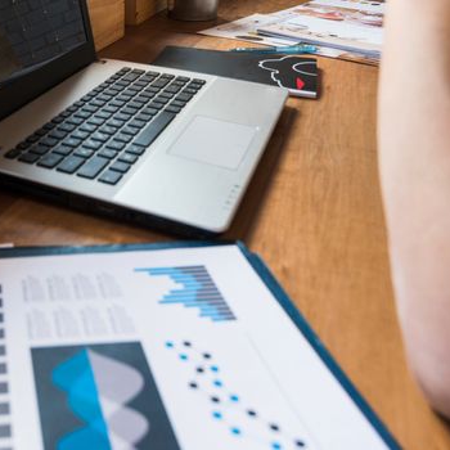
* **the laptop keyboard range from camera (inches):** 35.6
